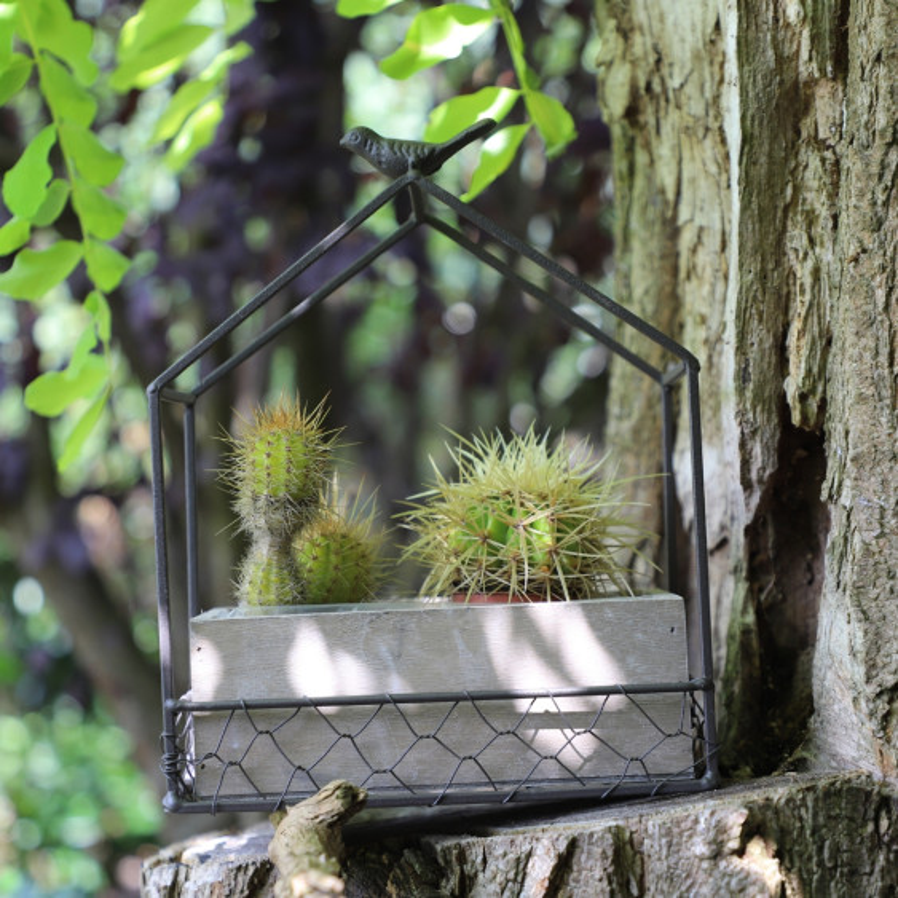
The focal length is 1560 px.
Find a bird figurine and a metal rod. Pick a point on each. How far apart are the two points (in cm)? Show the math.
Bird figurine: at (410, 150), depth: about 74.0 cm
Metal rod: at (464, 795), depth: about 73.8 cm
Gap across the image: about 30.7 cm
Depth gap = 74.0 - 73.8 = 0.2 cm
Total distance = sqrt(gap across the image^2 + depth gap^2) = sqrt(30.7^2 + 0.2^2) = 30.7 cm
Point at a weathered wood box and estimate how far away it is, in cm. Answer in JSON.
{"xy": [429, 670], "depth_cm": 74.0}
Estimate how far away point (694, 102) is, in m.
0.895
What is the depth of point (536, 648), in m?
0.738
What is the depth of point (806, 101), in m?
0.810
